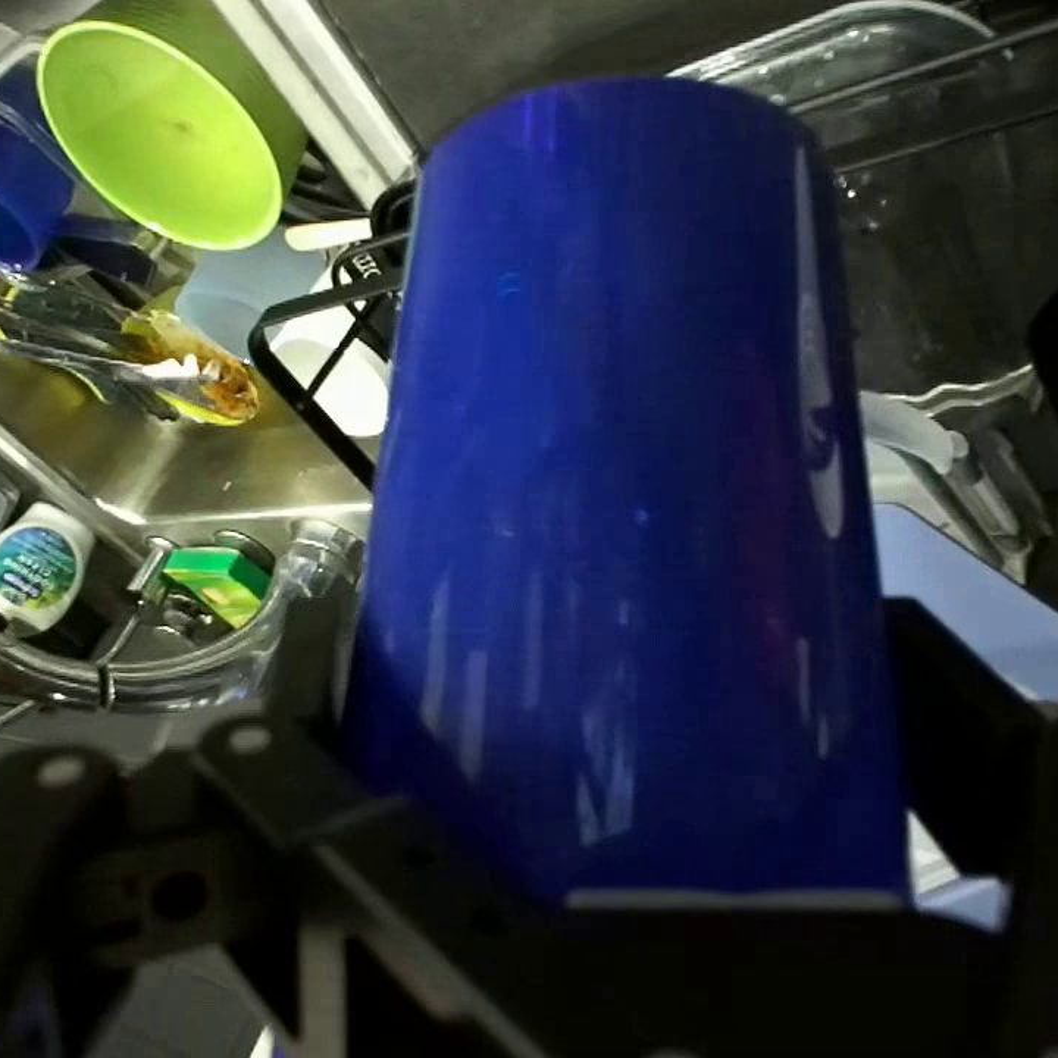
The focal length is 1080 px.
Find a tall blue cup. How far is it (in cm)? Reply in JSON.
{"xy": [620, 700], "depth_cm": 11.6}
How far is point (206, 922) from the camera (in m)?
0.113
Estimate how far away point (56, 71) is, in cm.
55.9
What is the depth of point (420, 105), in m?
0.430
